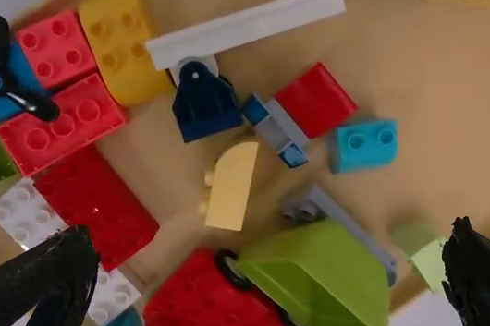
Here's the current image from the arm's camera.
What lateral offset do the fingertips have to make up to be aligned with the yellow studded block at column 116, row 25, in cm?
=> Relative to the jaws, the side-to-side position of the yellow studded block at column 116, row 25 is 7.8 centimetres to the left.
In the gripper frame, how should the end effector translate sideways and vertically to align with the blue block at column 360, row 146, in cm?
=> The sideways and vertical offset from the gripper's axis to the blue block at column 360, row 146 is 5.0 centimetres to the right and 2.7 centimetres down.
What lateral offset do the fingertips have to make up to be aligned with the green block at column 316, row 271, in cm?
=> Relative to the jaws, the side-to-side position of the green block at column 316, row 271 is 2.2 centimetres to the right.
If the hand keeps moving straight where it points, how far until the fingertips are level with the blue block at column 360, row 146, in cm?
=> The approach depth from the fingertips to the blue block at column 360, row 146 is about 9.8 centimetres.
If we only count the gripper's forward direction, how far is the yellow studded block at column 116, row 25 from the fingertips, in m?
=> Moving straight along its axis, the tool tip reaches the level of the yellow studded block at column 116, row 25 after 0.119 metres.
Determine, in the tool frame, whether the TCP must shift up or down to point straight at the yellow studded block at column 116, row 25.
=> In gripper coordinates, pointing straight at the yellow studded block at column 116, row 25 requires the gripper to move up.
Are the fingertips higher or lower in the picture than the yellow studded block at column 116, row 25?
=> In the picture, the fingertips appear lower than the yellow studded block at column 116, row 25.
